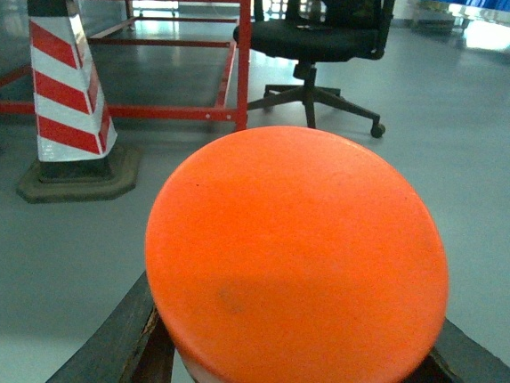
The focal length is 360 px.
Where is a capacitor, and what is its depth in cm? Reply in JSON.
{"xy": [296, 249], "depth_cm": 6.2}
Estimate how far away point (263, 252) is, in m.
0.063
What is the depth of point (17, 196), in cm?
113.5
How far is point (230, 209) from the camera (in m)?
0.063
